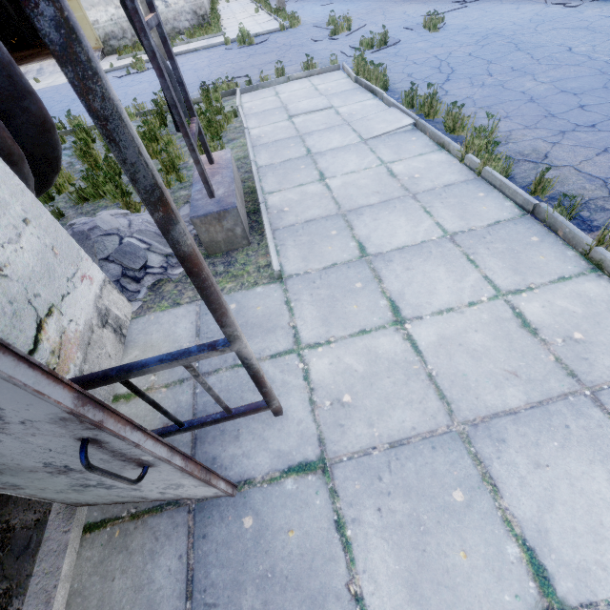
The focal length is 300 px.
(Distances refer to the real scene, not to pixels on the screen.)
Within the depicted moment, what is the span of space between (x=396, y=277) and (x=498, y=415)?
5.16ft

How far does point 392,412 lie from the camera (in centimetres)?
238

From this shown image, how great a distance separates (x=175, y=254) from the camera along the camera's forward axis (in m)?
1.19

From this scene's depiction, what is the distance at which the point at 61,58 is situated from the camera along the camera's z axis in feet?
2.40

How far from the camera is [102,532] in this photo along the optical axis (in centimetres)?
214

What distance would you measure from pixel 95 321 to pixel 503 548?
3565 millimetres

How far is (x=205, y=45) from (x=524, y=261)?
17947mm

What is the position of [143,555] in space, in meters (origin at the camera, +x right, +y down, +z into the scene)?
(-1.07, 1.66, 2.02)

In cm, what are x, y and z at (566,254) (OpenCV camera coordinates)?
(268, -51, 312)

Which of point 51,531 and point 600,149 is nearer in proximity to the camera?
point 51,531

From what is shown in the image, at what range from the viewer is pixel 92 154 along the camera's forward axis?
673cm

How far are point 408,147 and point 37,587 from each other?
6458 mm

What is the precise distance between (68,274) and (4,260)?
0.58m

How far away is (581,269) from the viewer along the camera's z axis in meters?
2.98

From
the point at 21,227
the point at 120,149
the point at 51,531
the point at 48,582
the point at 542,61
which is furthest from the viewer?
the point at 542,61

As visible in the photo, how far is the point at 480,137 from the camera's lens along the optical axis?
4.61 m

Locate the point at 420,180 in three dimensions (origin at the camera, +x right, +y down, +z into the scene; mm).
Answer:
(1679, -1803, 4422)

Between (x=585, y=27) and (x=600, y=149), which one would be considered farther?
(x=585, y=27)

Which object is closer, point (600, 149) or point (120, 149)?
point (120, 149)

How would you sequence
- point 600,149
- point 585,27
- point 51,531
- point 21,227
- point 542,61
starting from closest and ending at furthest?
point 51,531 → point 21,227 → point 600,149 → point 542,61 → point 585,27

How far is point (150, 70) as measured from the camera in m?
13.3

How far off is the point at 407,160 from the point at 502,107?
2.50 m

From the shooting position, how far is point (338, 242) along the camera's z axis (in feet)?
12.5
